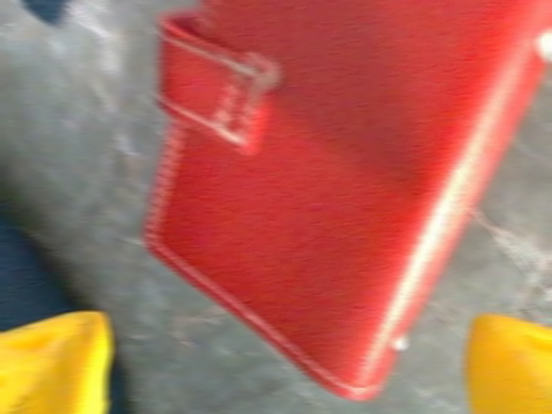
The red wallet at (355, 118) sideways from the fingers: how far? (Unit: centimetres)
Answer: Right: 1.4 centimetres.
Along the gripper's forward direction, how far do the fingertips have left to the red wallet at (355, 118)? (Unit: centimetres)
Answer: 4.0 centimetres.
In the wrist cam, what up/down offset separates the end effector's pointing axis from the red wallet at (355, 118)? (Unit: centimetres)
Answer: Up: 2.2 centimetres.
